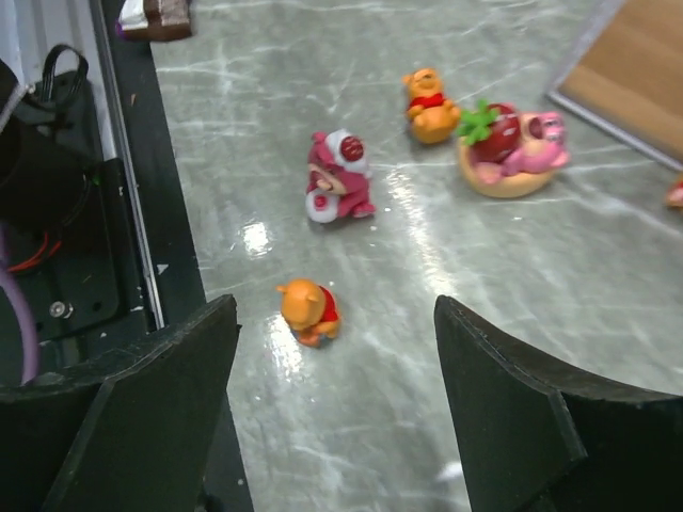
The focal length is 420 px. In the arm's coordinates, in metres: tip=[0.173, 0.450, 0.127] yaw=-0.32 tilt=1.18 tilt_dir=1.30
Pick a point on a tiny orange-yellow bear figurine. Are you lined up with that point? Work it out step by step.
Tiny orange-yellow bear figurine: at (310, 306)
Where the gripper would land if lowered straight down: (363, 337)
Gap right in the image ≈ -0.024 m
Gap up in the image ≈ 0.011 m
Image right, in the arm's axes = (cos(yaw), sin(yaw)) = (cos(-0.32), sin(-0.32)) = (0.949, -0.315)
Image up, in the arm's axes = (-sin(yaw), cos(yaw)) = (0.315, 0.949)
Move = gap right * image right + gap up * image up = -0.024 * (0.949, -0.315) + 0.011 * (0.315, 0.949) = (-0.019, 0.018) m
New position = tip + move = (0.173, 0.450) + (-0.019, 0.018) = (0.154, 0.468) m
Distance to move = sqrt((-0.019)^2 + 0.018^2) = 0.026 m
Lined up (within 0.02 m)? 0.026 >= 0.02, so no
